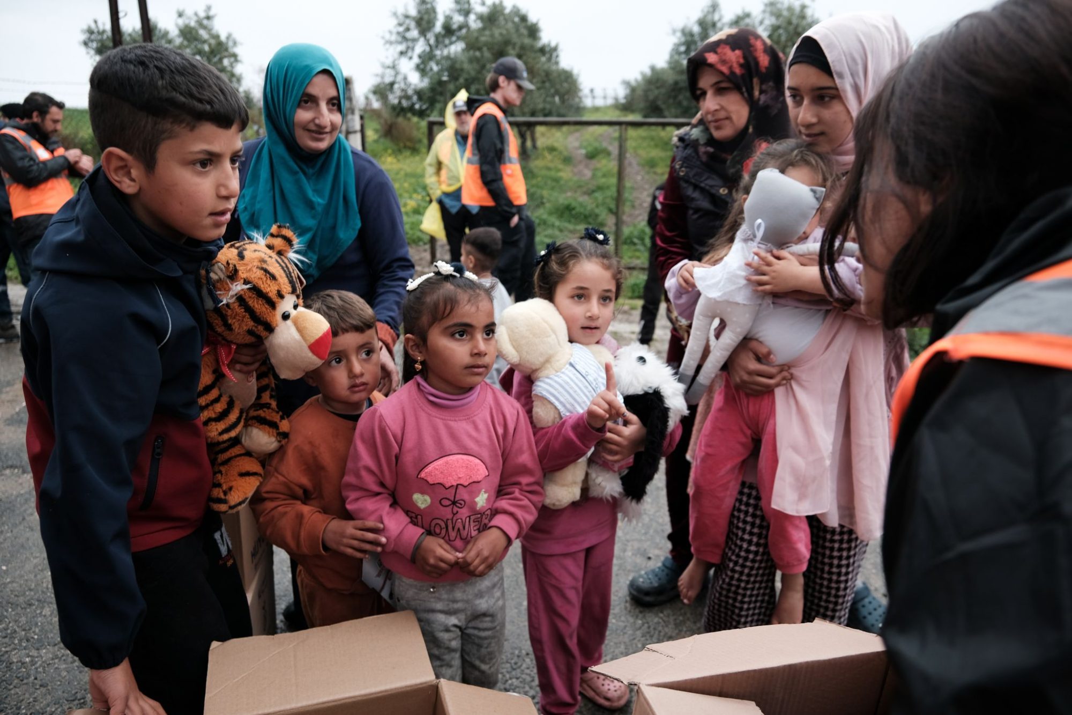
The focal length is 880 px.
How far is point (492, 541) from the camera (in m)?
1.519
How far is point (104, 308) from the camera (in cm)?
121.9
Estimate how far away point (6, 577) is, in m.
2.250
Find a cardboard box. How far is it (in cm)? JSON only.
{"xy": [253, 568], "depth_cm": 176.2}
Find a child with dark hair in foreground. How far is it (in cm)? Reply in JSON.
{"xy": [134, 382], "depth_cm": 123.5}
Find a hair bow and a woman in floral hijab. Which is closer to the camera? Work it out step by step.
Hair bow: at (438, 272), depth ≈ 159.0 cm
Woman in floral hijab: at (702, 208), depth ≈ 199.0 cm
Depths: 159.0 < 199.0
Closer to the camera: hair bow
